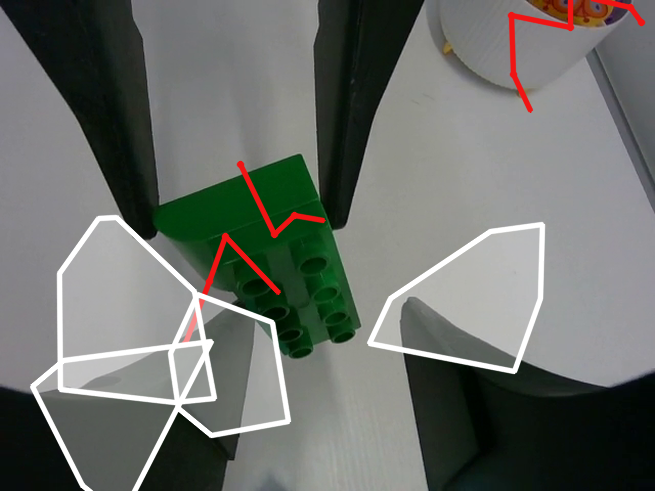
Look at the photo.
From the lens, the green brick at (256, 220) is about 4.4 in away.
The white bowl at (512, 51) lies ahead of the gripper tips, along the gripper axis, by 10.7 in.
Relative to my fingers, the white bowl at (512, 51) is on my right.
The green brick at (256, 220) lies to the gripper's left.
